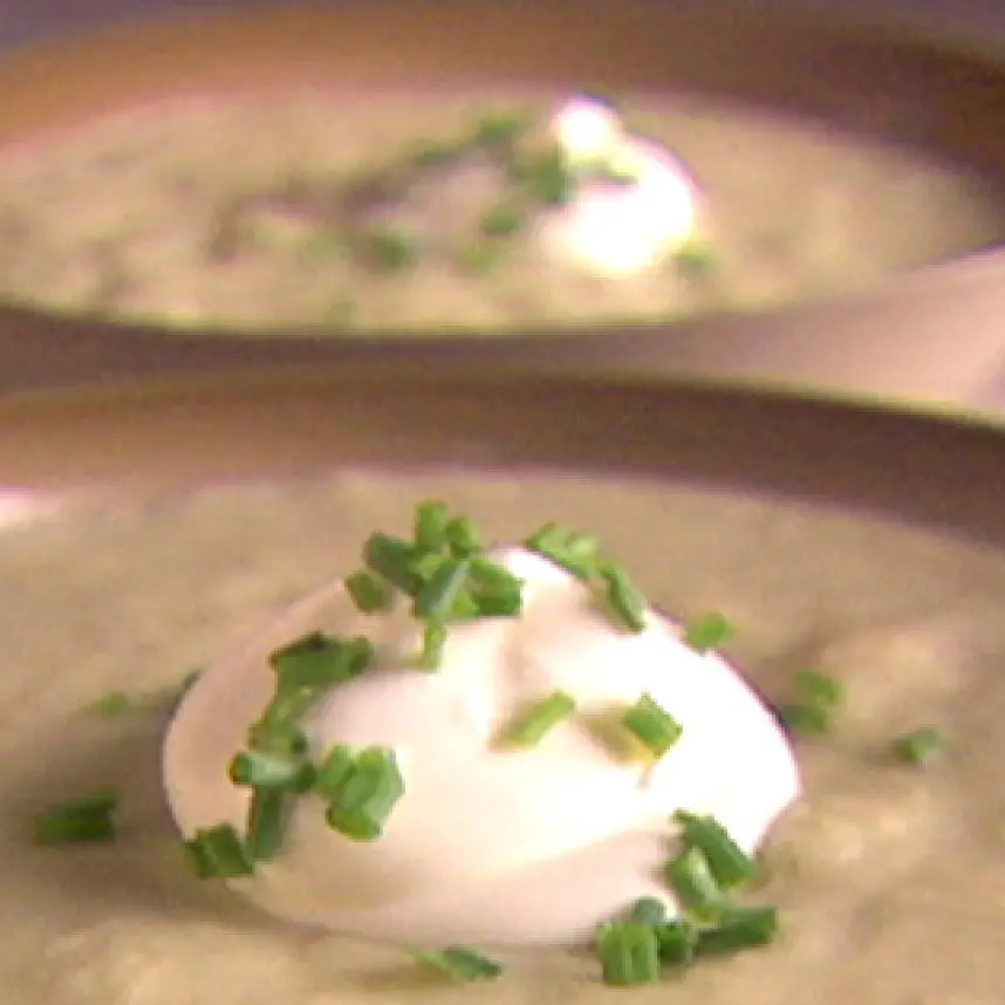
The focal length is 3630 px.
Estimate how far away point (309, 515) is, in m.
0.38
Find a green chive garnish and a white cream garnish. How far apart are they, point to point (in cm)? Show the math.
Green chive garnish: at (321, 660), depth: about 31.2 cm
White cream garnish: at (483, 787), depth: about 30.6 cm
Offset across the image: about 1.8 cm
Depth offset = 31.2 - 30.6 = 0.6 cm
Total distance = sqrt(offset across the image^2 + depth offset^2) = sqrt(1.8^2 + 0.6^2) = 1.9 cm
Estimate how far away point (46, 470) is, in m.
0.38
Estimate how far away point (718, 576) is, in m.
0.37
